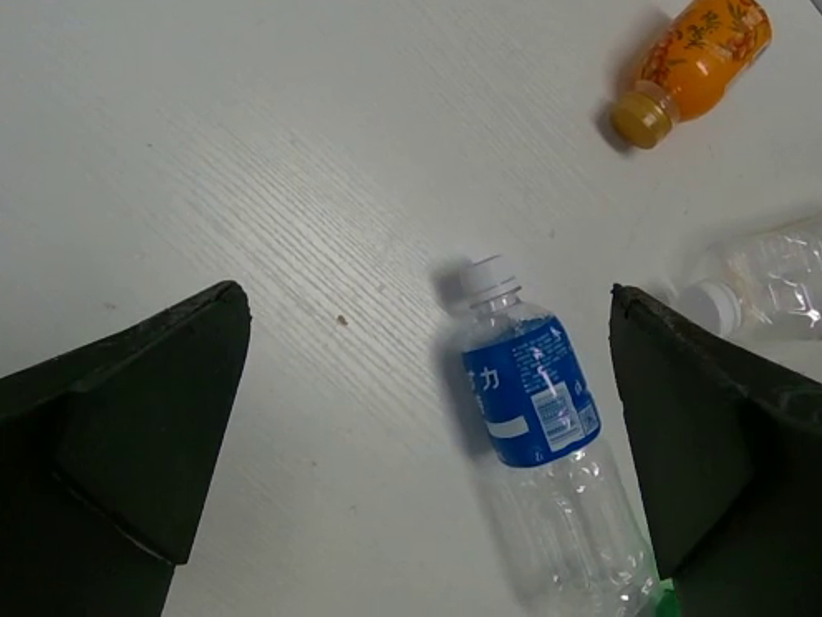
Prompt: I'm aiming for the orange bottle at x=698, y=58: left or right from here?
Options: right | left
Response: right

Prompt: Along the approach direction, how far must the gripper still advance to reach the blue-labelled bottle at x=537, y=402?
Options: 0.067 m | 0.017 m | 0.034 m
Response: 0.067 m

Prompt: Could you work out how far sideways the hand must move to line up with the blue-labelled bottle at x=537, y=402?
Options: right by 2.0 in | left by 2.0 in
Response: right by 2.0 in

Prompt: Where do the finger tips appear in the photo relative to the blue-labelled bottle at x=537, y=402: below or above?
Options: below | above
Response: above

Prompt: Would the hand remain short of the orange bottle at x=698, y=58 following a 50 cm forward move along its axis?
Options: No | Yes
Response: No

